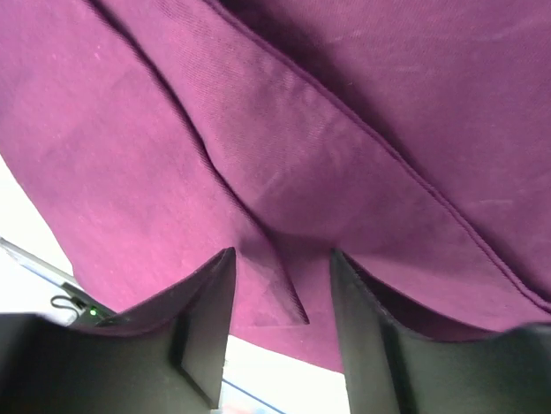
The camera sees the spot at 381,349 at a depth of 7.1 centimetres.
Looking at the spot at 232,395 and the spot at 397,81, the one further back is the spot at 232,395.
The spot at 230,199 has a depth from the camera of 14.8 centimetres.
In the depth comparison of the spot at 477,311 and the spot at 192,361, the closer one is the spot at 192,361.
The picture puts the spot at 311,279 at a depth of 16.3 centimetres.
